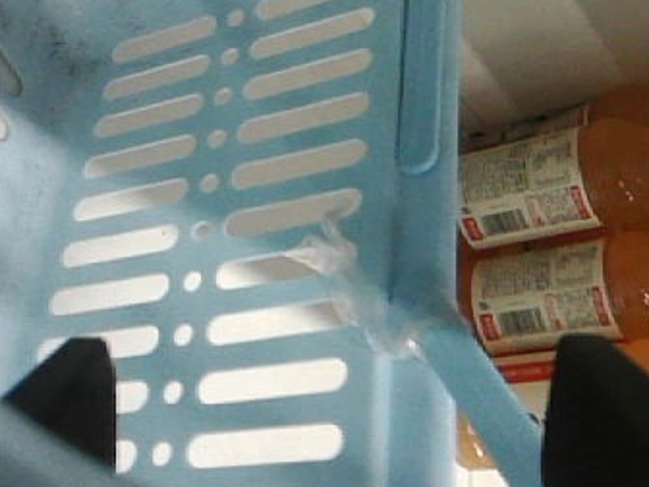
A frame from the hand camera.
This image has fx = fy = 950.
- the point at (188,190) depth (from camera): 12.2 in
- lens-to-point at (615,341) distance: 21.6 in
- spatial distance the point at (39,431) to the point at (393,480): 5.9 in
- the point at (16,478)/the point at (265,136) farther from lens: the point at (265,136)
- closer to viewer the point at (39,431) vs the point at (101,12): the point at (39,431)
